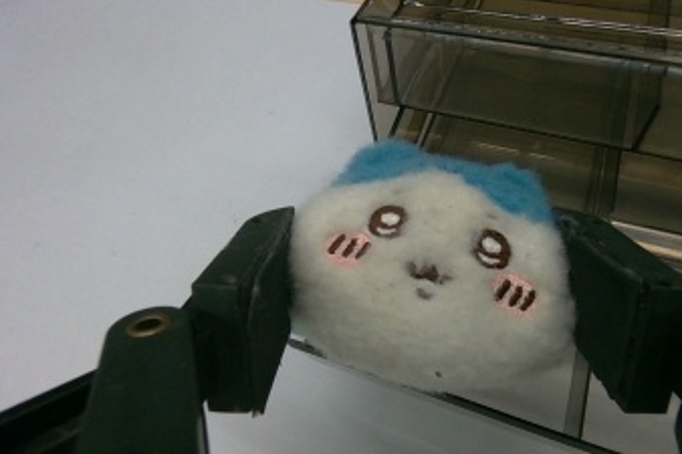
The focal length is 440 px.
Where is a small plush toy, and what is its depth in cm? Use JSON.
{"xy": [434, 303], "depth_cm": 7.0}
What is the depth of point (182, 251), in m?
0.211
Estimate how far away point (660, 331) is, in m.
0.065
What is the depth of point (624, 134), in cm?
11.9
